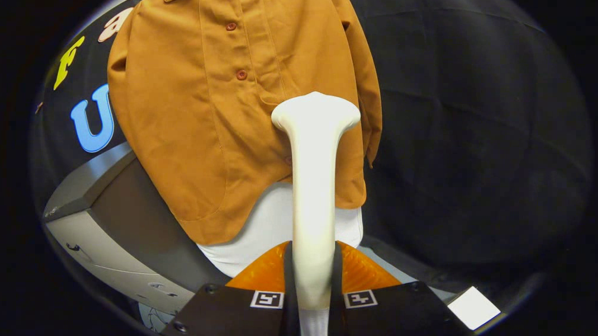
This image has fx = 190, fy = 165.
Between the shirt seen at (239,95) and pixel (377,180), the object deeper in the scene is pixel (377,180).
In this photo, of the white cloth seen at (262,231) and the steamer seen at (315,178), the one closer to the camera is the steamer.
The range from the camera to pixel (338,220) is 15.1 inches.
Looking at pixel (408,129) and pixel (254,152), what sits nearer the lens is pixel (254,152).
